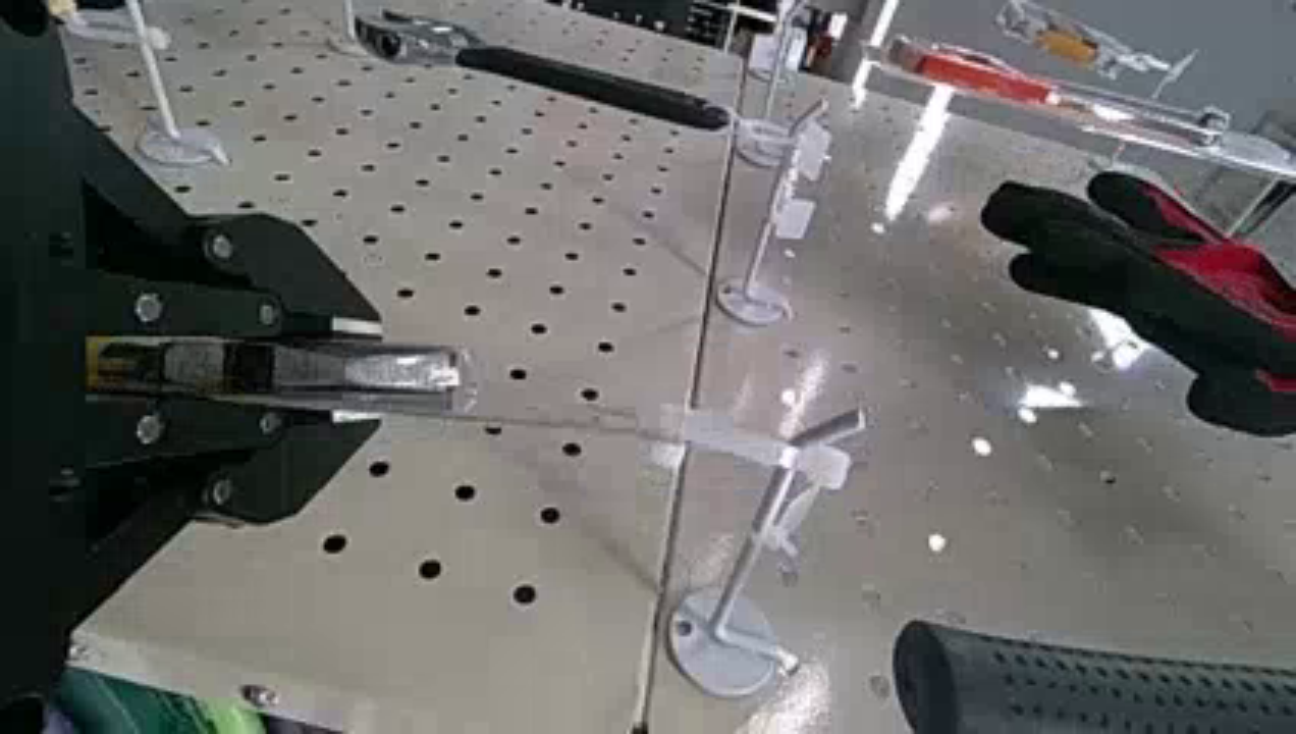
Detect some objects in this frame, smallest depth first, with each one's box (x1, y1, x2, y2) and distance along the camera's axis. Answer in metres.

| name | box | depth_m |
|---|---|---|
| black rubber handle | [893, 621, 1296, 734] | 0.119 |
| white metal stand | [669, 410, 865, 697] | 0.192 |
| black rubber handle | [455, 46, 731, 132] | 0.256 |
| white metal stand | [125, 0, 229, 165] | 0.310 |
| white metal stand | [715, 101, 828, 327] | 0.320 |
| red tool | [889, 40, 1055, 104] | 0.376 |
| white metal stand | [327, 0, 370, 58] | 0.438 |

